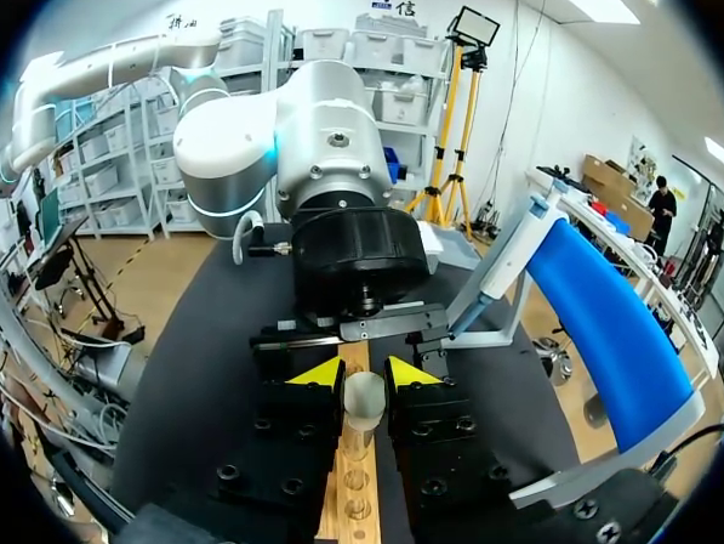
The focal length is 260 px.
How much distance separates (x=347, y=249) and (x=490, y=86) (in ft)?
8.350

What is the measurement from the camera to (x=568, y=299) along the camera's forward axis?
0.566ft

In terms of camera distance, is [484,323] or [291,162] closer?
[291,162]

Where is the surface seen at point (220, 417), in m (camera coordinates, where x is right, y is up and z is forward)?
(-0.194, -0.198, 0.268)

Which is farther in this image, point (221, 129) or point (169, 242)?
point (169, 242)

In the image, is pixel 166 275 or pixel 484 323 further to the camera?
pixel 166 275

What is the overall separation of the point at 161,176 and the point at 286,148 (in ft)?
7.367

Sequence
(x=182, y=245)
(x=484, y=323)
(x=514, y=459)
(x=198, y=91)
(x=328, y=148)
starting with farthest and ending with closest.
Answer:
1. (x=182, y=245)
2. (x=484, y=323)
3. (x=198, y=91)
4. (x=514, y=459)
5. (x=328, y=148)

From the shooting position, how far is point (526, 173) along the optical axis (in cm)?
187.3

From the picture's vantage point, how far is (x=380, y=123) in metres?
1.451

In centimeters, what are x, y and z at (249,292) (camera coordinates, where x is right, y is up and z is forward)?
(-22.1, -4.0, 46.7)

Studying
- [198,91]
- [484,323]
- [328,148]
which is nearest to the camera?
[328,148]

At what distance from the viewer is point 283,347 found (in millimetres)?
154

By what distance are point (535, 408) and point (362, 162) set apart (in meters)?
0.421

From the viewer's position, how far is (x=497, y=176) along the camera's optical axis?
2.210 metres

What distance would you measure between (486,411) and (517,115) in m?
2.630

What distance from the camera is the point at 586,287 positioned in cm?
15.5

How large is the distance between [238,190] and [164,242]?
2.417m

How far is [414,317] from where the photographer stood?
16.4 centimetres

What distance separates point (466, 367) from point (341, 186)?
0.340m

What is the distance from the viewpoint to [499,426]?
27.9 cm

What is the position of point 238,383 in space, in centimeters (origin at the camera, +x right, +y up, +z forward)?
(-18.0, -16.2, 31.6)

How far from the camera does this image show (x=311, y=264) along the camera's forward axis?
0.106 m
